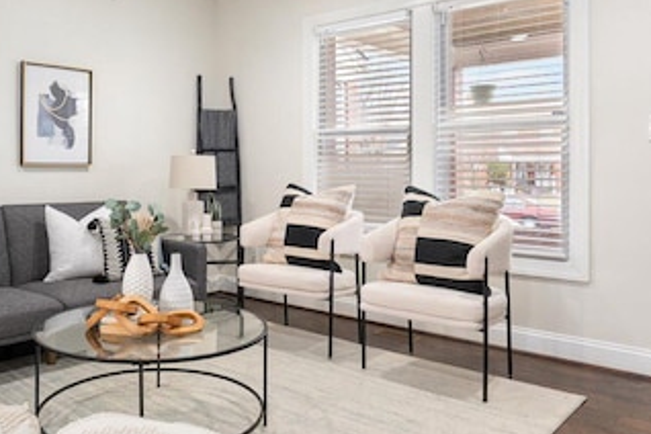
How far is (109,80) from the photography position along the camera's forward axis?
14.5 feet

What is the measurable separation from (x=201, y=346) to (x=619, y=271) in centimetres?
239

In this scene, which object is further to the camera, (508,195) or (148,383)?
(508,195)

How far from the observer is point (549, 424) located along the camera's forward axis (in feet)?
9.71

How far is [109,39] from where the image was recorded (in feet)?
14.5

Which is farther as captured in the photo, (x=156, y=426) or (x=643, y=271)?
(x=643, y=271)

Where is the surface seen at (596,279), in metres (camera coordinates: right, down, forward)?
(1.42, 0.31, 3.78)

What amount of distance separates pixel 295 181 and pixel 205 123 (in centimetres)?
90

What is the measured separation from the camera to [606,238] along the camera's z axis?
3730mm

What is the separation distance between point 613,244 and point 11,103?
361 cm

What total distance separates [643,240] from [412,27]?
5.98ft

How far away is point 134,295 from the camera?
2649 mm

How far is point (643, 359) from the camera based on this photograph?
3.67m

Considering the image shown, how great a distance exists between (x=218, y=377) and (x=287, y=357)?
24.0 inches

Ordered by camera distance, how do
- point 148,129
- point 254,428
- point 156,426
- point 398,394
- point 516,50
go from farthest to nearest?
point 148,129, point 516,50, point 398,394, point 254,428, point 156,426

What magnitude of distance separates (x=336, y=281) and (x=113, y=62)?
91.1 inches

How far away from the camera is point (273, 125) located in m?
5.02

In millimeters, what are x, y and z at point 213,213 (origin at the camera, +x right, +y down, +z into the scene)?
(-869, -29, 4822)

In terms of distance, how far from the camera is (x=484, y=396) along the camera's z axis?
10.5ft

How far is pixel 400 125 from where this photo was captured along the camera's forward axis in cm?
443

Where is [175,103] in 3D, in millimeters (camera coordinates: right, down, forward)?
(-1227, -921, 4977)

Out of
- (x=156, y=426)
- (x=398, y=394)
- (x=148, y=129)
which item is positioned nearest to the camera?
(x=156, y=426)
